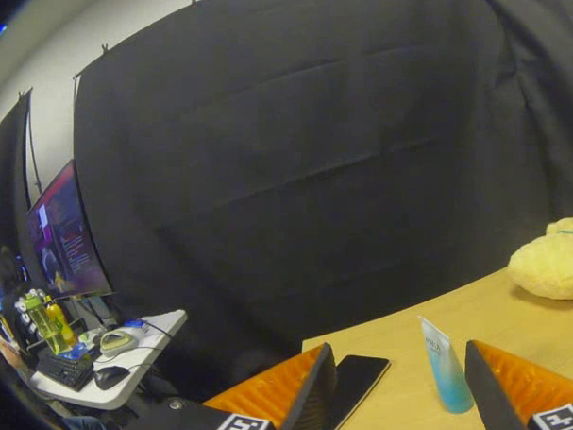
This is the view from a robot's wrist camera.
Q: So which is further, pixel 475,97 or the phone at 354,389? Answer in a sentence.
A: Of pixel 475,97 and the phone at 354,389, the camera is farther from pixel 475,97.
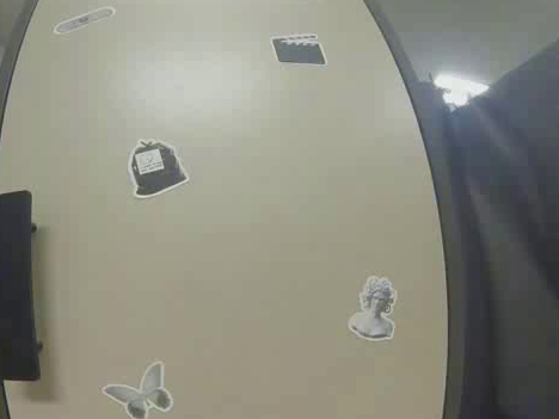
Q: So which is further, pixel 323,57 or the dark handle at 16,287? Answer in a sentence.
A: Of pixel 323,57 and the dark handle at 16,287, the camera is farther from pixel 323,57.
